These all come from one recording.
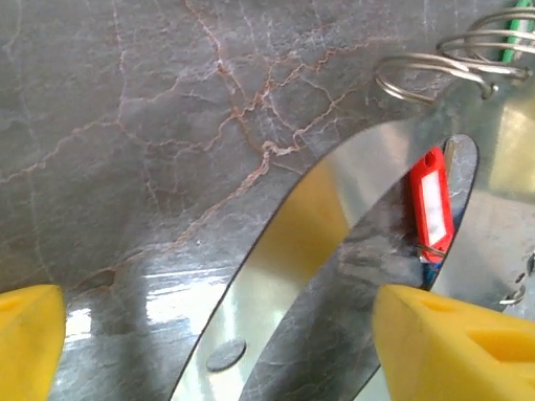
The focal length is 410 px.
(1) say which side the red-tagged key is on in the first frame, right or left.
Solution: Right
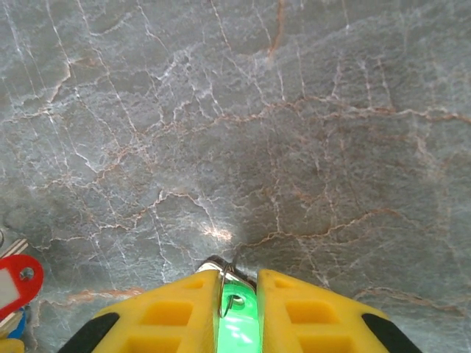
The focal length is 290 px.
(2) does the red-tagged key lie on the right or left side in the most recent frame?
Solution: Left
